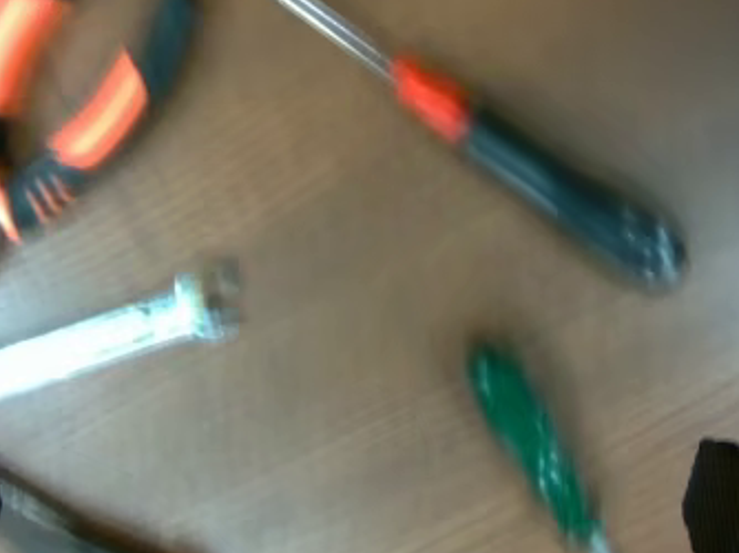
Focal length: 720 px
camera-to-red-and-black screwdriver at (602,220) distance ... 20.8 centimeters
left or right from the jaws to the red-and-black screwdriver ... Right
